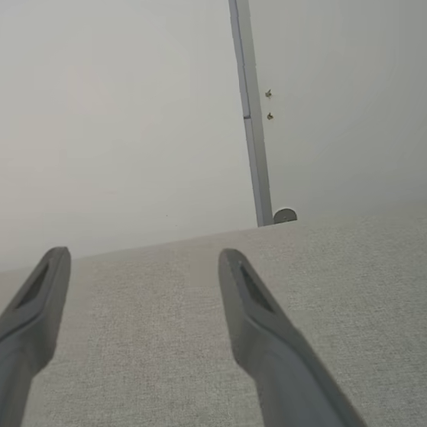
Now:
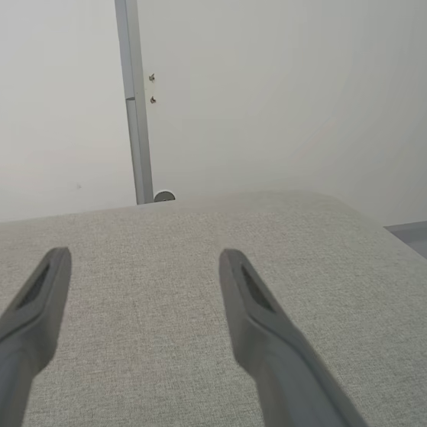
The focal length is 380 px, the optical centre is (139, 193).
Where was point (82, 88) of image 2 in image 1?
[199, 114]
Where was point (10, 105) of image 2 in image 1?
[131, 137]
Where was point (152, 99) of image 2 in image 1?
[269, 116]
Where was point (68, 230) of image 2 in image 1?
[204, 256]
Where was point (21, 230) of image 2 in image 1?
[157, 257]
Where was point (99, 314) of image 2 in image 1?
hidden
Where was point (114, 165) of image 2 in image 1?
[234, 187]
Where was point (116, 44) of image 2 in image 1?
[233, 67]
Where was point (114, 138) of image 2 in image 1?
[233, 160]
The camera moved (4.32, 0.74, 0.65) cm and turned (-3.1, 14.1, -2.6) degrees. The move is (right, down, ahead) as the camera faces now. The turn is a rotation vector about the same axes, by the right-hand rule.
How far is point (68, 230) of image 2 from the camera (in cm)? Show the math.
Match in image 1: (204, 256)
Lens distortion: small
With the camera's turn undone = (204, 256) rotated by (3.1, -14.1, 2.6) degrees = (107, 235)
Parallax in x = 107 − 68 = 39 px
Pixels from centre = 107 − 139 = -32 px
Depth = (focal length × move right − pixels from centre × move ahead) / parallax = (380 × 4.32 − (-32) × 0.65) / 39 = (1641.6 − (-20.8)) / 39 = 1662.4 / 39 = 42.6 cm
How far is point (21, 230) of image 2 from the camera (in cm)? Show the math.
Match in image 1: (157, 257)
Lens distortion: small
With the camera's turn undone = (157, 257) rotated by (3.1, -14.1, 2.6) degrees = (60, 236)
Parallax in x = 60 − 21 = 39 px
Pixels from centre = 60 − 139 = -79 px
Depth = (focal length × move right − pixels from centre × move ahead) / parallax = (380 × 4.32 − (-79) × 0.65) / 39 = (1641.6 − (-51.35)) / 39 = 1692.95 / 39 = 43.4 cm
